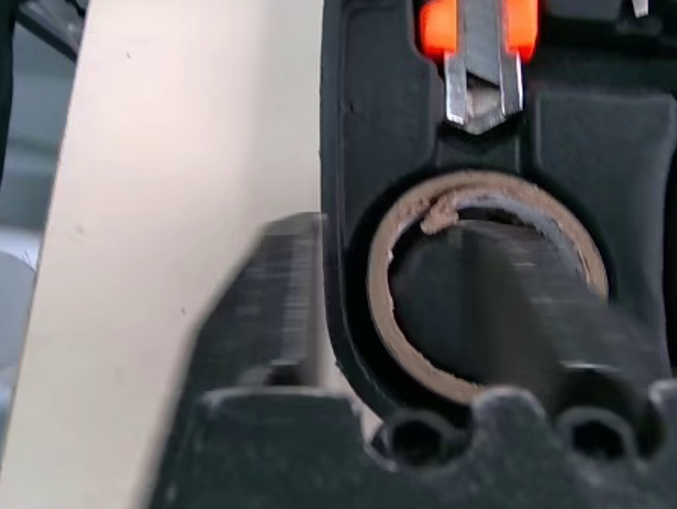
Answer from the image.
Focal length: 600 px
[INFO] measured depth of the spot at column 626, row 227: 12.8 centimeters
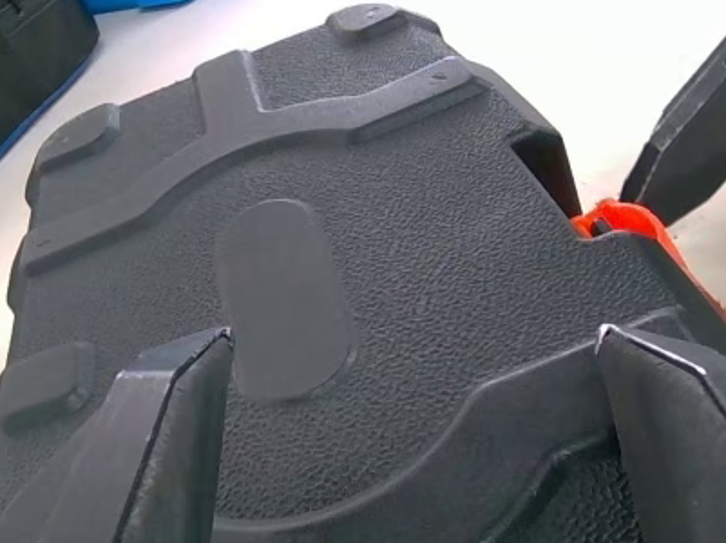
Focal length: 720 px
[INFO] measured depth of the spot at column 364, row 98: 18.6 centimeters
